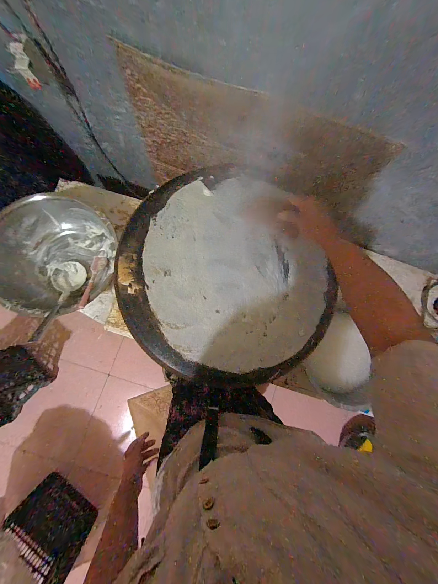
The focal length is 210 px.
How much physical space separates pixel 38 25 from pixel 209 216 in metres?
0.574

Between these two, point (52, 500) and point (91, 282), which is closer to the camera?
point (91, 282)

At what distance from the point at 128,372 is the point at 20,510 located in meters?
0.695

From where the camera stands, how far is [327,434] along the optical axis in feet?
3.084

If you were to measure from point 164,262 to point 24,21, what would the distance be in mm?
607

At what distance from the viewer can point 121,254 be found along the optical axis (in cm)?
48.8

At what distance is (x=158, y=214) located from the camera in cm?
50.0

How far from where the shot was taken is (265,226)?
1.738 feet

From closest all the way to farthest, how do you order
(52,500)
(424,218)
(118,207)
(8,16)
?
(8,16) < (424,218) < (118,207) < (52,500)

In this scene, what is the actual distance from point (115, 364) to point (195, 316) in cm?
104.7

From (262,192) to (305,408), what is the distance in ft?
3.421

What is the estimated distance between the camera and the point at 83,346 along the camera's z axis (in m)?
1.254

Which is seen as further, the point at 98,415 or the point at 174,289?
the point at 98,415

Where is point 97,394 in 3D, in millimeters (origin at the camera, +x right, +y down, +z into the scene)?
(-727, 616, 1251)

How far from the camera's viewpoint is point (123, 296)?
0.478m

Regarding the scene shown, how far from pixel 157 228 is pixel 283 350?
0.413 meters

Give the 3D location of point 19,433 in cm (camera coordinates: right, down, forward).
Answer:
(-109.9, 77.6, 114.6)

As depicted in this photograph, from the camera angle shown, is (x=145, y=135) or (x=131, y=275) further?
(x=145, y=135)

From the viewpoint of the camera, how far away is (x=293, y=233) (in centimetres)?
53.0

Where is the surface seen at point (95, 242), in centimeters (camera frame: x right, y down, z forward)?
(-46.9, -19.0, 79.0)

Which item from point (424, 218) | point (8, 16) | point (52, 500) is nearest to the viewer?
point (8, 16)

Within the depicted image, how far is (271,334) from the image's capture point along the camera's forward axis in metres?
0.489

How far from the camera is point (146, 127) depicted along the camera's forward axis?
0.642 metres
